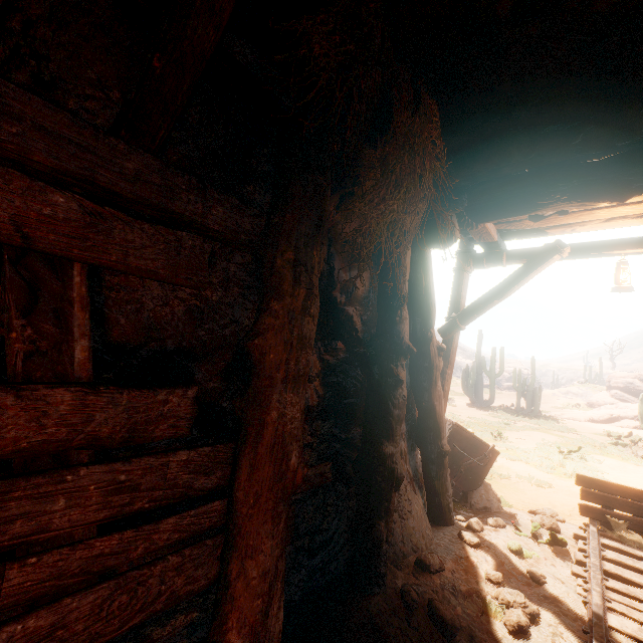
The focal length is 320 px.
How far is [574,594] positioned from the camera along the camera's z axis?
3609 millimetres

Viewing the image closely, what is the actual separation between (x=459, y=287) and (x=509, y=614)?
426cm

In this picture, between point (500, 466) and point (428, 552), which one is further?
point (500, 466)

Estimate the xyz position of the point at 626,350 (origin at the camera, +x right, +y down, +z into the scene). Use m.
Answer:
(69.18, 6.50, 72.94)

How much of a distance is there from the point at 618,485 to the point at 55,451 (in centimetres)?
708

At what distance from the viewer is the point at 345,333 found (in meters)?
3.08

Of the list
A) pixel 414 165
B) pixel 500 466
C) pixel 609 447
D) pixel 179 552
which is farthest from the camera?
pixel 609 447

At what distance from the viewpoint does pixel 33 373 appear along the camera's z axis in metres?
1.16

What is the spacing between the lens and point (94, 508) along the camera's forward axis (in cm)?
126

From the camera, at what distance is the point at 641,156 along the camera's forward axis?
8.06 feet

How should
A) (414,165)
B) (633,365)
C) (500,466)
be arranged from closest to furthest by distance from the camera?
(414,165) < (500,466) < (633,365)

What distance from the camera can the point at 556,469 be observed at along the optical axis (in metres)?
9.90

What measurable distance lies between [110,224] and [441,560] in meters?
4.65

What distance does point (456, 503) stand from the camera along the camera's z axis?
18.4 ft

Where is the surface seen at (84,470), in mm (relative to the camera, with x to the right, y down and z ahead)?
(-905, 571, 1229)

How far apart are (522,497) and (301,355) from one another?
8.28 meters

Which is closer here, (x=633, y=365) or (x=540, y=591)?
(x=540, y=591)

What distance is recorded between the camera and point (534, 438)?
14.1m

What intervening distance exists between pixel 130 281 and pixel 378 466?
273 cm

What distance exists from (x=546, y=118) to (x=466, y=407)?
22.9m

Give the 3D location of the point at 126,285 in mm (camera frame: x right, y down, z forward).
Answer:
(-1060, -193, 1743)

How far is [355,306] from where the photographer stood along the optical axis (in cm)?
311

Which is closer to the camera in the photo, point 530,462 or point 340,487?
point 340,487
